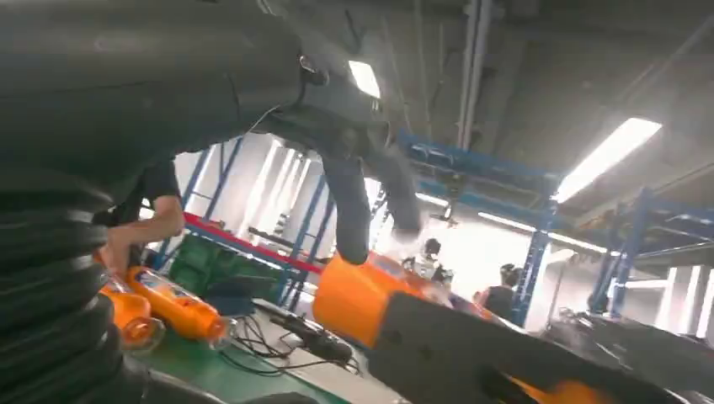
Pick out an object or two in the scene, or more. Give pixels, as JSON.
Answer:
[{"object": "bottle", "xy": [354, 295]}]

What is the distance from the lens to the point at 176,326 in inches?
28.07
